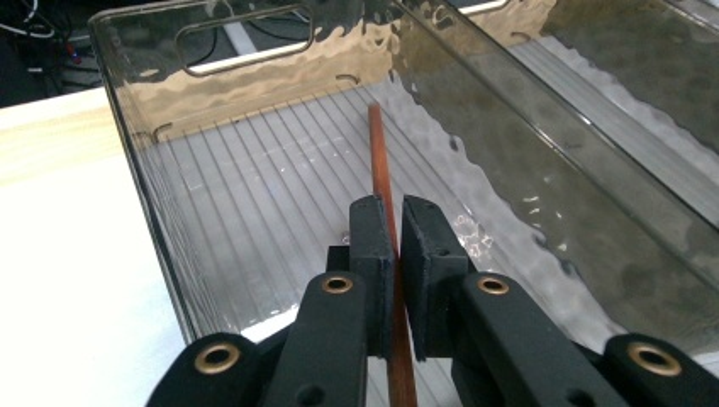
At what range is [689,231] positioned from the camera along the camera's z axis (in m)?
0.14

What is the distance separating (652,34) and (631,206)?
184 mm

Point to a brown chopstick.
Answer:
(382,195)

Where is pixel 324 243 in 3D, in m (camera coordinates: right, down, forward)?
(-0.018, 0.022, 0.199)

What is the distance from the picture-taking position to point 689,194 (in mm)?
247

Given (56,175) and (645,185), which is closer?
(645,185)

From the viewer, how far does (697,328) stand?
0.489 feet

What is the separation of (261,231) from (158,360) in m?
0.08

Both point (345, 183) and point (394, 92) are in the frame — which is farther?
point (394, 92)

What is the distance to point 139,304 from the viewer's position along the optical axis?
17.5cm

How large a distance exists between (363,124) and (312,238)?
3.67 inches

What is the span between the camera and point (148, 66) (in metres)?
0.21

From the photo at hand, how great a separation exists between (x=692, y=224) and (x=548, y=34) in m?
0.26

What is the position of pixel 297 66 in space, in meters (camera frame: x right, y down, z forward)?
(-0.041, -0.093, 0.252)

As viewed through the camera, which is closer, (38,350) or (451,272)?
(451,272)

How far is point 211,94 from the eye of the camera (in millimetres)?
236

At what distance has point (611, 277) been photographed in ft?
0.59

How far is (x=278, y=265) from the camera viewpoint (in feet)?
0.62
